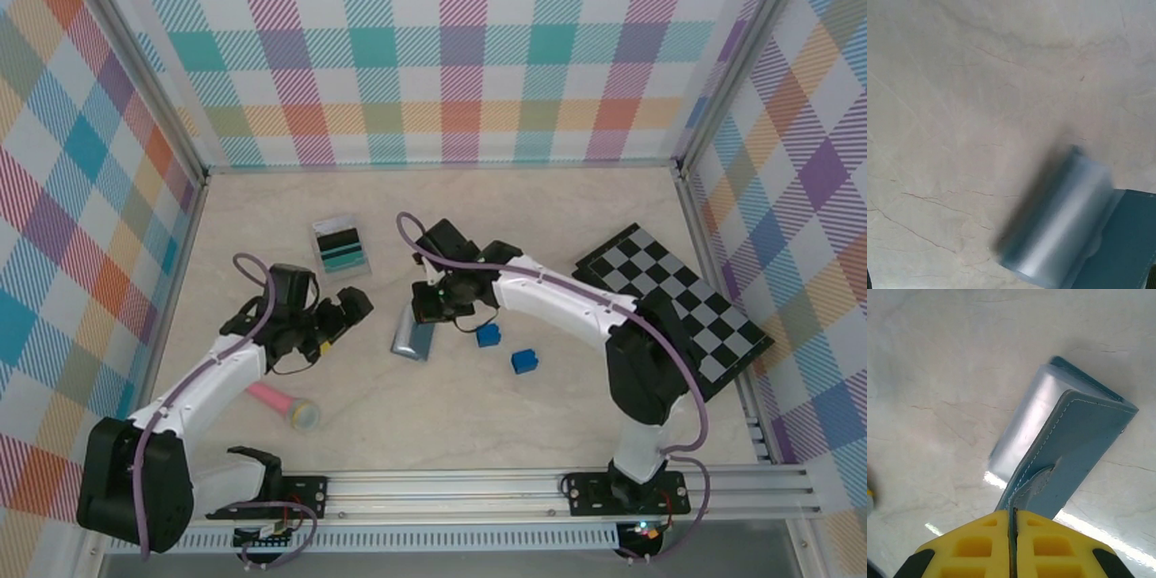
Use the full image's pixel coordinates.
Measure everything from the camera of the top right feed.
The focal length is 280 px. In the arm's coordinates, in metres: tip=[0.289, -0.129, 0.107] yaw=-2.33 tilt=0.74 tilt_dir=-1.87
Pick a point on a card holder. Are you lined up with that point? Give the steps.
Card holder: at (1123, 266)
Spot straight below the gripper: (908, 217)
Error right in the image ≈ 0.121 m
Error up in the image ≈ -0.043 m
Image right, in the arm's axes = (cos(yaw), sin(yaw)) = (cos(-2.33), sin(-2.33)) = (-0.688, -0.725)
Image up, in the arm's axes = (-sin(yaw), cos(yaw)) = (0.725, -0.688)
Move = error right · image right + error up · image up = 0.121 · (-0.688, -0.725) + (-0.043) · (0.725, -0.688) = (-0.114, -0.058) m
New position = tip + move = (0.289, -0.129) + (-0.114, -0.058) = (0.175, -0.187) m
Distance to move = √((-0.114)² + (-0.058)²) = 0.128 m
Lined up (within 0.02 m)? 0.128 ≥ 0.02, so no
